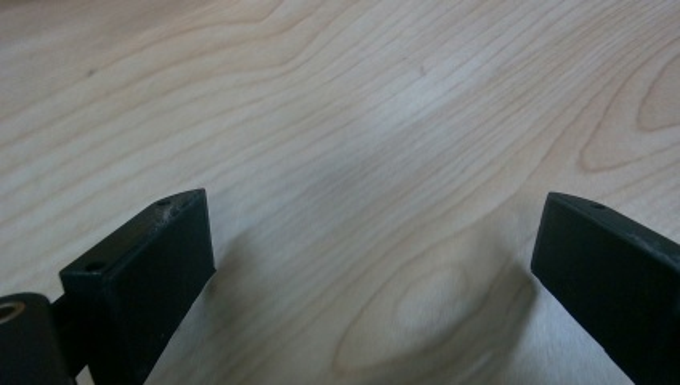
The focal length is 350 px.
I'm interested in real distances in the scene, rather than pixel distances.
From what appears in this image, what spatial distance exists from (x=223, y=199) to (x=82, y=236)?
44 millimetres

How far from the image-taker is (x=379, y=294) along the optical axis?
0.098 meters

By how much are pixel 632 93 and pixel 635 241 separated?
0.091 m

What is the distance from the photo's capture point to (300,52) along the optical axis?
0.434 ft

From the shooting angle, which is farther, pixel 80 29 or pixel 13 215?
pixel 80 29

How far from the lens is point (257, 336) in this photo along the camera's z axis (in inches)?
3.71

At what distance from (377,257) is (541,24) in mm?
115

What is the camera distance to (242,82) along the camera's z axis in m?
0.127

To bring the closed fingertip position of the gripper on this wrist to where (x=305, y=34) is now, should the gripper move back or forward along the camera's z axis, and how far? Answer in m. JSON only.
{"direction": "forward", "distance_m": 0.022}

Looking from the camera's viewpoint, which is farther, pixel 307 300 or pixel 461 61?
pixel 461 61

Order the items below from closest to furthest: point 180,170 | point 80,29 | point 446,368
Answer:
point 446,368, point 180,170, point 80,29

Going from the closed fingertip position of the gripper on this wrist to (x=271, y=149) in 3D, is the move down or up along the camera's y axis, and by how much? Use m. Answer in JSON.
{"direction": "up", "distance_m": 0.022}

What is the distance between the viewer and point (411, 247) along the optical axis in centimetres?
10.3

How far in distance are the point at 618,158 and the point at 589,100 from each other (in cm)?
2.3

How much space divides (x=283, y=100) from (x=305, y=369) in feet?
0.284

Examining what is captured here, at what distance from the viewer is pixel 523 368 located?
0.091m

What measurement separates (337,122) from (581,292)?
8.3cm

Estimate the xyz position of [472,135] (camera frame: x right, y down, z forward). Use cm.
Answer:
(4.5, -1.9, 11.8)

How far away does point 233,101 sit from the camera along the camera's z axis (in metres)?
0.124

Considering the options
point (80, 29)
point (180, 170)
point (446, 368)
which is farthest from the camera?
point (80, 29)

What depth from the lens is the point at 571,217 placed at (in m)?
0.076

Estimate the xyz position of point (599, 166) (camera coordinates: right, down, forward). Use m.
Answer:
(0.085, -0.009, 0.113)

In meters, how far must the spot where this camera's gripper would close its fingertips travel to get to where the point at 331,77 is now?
0.053

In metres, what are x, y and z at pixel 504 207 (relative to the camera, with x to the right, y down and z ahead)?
(0.051, 0.005, 0.108)

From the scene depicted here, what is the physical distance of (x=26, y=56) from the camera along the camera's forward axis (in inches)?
5.23

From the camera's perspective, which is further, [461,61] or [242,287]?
[461,61]

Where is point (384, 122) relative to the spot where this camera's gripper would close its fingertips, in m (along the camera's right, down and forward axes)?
(0.006, -0.032, 0.006)
